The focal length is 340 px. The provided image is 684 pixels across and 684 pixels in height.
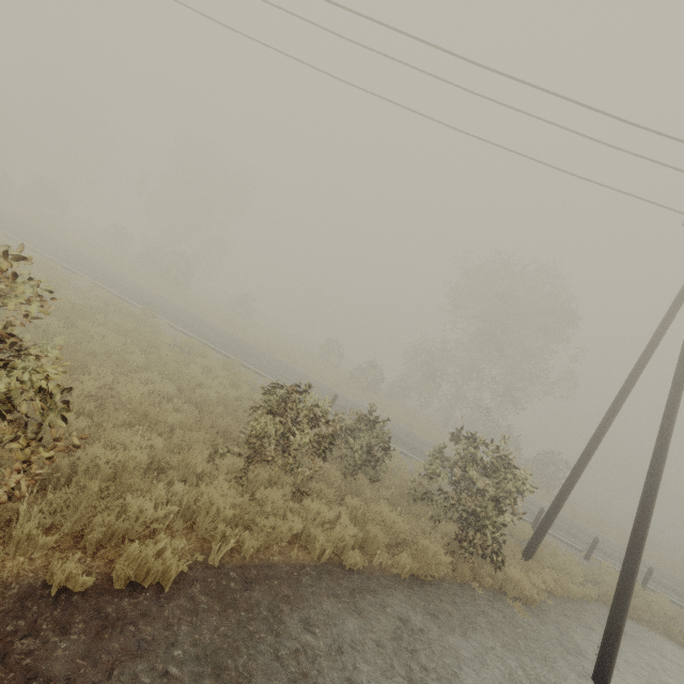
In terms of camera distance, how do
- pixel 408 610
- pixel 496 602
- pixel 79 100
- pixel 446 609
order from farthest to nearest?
pixel 79 100 > pixel 496 602 > pixel 446 609 > pixel 408 610

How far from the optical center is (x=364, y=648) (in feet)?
15.4

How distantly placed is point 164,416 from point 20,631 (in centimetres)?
383

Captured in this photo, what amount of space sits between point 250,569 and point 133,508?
74.6 inches

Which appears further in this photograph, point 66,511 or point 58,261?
point 58,261

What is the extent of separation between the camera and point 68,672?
9.43 feet

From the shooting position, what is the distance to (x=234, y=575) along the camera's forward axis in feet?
15.4

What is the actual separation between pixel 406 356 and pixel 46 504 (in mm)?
33895

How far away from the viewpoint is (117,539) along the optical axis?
4.14 metres

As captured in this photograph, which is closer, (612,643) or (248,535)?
(248,535)

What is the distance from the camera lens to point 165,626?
3609 millimetres

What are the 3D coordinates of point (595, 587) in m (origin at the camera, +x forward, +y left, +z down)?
(11.73, -8.71, 8.42)

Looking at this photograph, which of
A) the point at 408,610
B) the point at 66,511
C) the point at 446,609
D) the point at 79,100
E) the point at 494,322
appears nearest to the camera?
the point at 66,511

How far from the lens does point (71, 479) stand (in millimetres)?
4738

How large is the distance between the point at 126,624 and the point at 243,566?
1683 millimetres

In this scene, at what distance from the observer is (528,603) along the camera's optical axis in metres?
8.40

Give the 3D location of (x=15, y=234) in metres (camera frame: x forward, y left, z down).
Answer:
(17.02, 16.24, -5.34)

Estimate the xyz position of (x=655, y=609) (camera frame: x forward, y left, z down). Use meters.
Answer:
(11.98, -10.98, 9.38)

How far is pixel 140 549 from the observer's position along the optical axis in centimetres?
388

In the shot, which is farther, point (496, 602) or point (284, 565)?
point (496, 602)

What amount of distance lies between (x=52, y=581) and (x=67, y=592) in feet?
0.60

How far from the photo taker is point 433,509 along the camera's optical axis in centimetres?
984
